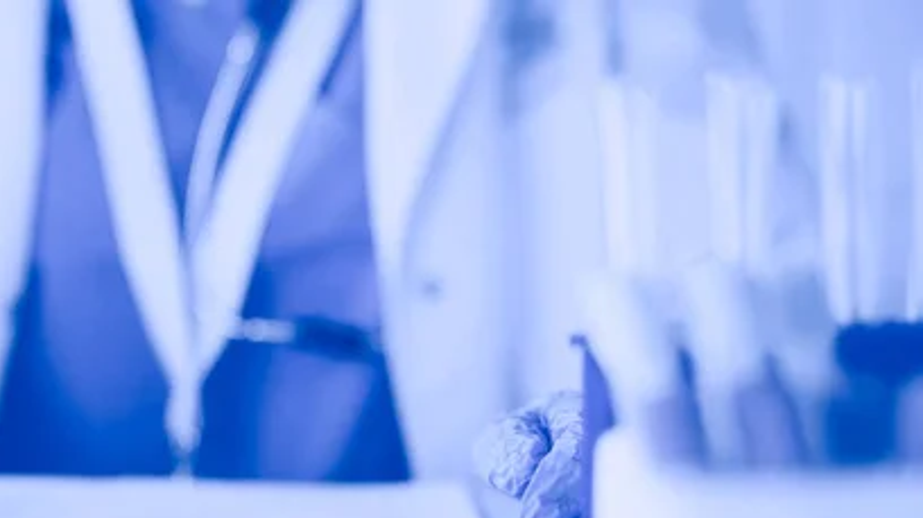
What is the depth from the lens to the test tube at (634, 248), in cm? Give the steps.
Edge pixels: (610, 78), (663, 460)
True size across the view ≈ 9.6 cm
Apparent size = √((663 − 610)² + (460 − 78)²) = 386 px
Focal length ≈ 3110 px
Depth = focal length × true size ÷ apparent size = 3110 × 9.6 ÷ 386 = 77.3 cm
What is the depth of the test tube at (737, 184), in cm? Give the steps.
Edge pixels: (743, 75), (743, 268)
True size across the view ≈ 5.1 cm
Apparent size = 268 − 75 = 193 px
Depth = focal length × true size ÷ apparent size = 3110 × 5.1 ÷ 193 = 82.2 cm
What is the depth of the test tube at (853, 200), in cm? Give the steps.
Edge pixels: (845, 78), (854, 321)
True size across the view ≈ 6.5 cm
Apparent size = √((854 − 845)² + (321 − 78)²) = 243 px
Depth = focal length × true size ÷ apparent size = 3110 × 6.5 ÷ 243 = 83.2 cm
